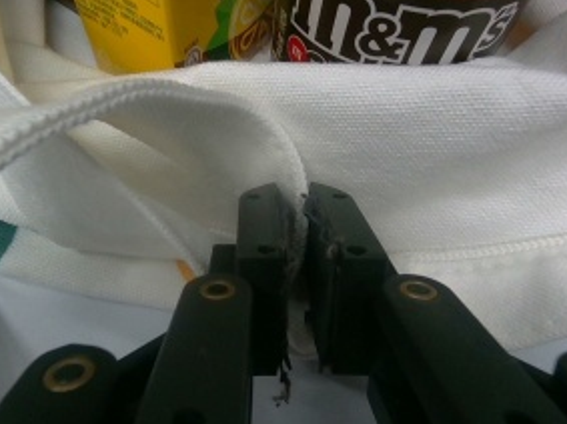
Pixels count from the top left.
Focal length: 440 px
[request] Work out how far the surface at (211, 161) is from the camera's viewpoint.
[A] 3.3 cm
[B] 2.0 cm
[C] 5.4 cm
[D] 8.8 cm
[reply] D
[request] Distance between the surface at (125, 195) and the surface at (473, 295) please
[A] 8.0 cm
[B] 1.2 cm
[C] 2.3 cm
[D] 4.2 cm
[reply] A
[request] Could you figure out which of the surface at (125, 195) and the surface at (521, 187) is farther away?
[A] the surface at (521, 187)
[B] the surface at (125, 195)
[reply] A
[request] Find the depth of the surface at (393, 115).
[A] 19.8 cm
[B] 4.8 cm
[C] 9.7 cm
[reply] C
